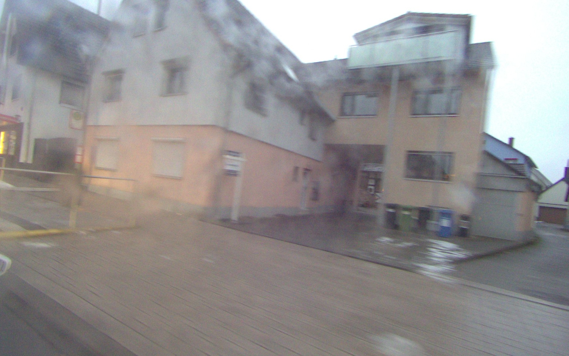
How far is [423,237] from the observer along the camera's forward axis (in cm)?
1094

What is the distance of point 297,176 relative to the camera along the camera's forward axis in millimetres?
14045

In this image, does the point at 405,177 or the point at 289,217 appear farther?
the point at 405,177

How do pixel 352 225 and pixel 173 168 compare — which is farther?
pixel 352 225

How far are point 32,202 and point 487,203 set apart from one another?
17.4 m

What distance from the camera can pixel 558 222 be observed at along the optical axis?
42.2 m

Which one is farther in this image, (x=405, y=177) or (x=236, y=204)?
(x=405, y=177)

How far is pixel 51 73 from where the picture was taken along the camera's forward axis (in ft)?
51.6

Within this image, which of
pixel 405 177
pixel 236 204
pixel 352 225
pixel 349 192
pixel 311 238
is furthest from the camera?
pixel 349 192

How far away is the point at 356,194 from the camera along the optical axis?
2224cm

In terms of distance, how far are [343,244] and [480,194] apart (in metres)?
9.78

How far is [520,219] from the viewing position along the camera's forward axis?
13.0 metres

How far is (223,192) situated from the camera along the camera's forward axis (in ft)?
31.4

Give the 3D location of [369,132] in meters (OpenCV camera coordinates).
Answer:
(4.24, -2.62, 14.90)

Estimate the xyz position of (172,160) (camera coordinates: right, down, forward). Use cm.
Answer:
(-385, -83, 991)

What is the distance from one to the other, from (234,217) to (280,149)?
4044 millimetres

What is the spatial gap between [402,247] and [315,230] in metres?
2.70

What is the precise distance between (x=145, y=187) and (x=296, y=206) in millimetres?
6580

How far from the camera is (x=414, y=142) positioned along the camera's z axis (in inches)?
545

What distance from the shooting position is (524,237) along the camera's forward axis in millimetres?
13826

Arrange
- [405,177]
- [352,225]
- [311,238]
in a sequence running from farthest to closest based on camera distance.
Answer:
[405,177]
[352,225]
[311,238]

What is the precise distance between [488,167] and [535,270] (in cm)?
1375

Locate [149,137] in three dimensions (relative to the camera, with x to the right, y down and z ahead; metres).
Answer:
(-4.95, -1.70, 10.64)
